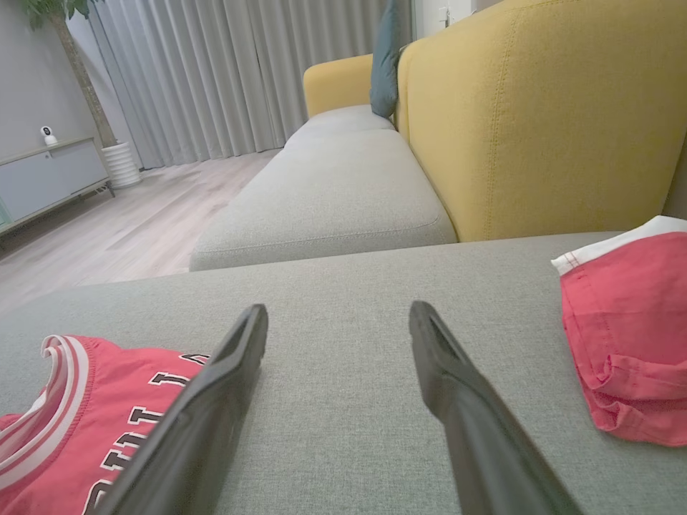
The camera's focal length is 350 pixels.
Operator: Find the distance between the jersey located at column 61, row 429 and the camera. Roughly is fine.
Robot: Its depth is about 25 cm.
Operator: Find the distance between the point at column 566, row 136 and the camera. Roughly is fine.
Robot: Its depth is about 53 cm.
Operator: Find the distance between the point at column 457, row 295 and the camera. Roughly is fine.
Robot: Its depth is about 37 cm.
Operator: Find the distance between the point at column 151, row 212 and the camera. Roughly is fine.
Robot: Its depth is about 234 cm.
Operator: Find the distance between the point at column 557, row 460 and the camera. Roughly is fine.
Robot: Its depth is about 21 cm.
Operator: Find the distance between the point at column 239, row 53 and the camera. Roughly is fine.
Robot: Its depth is about 344 cm.
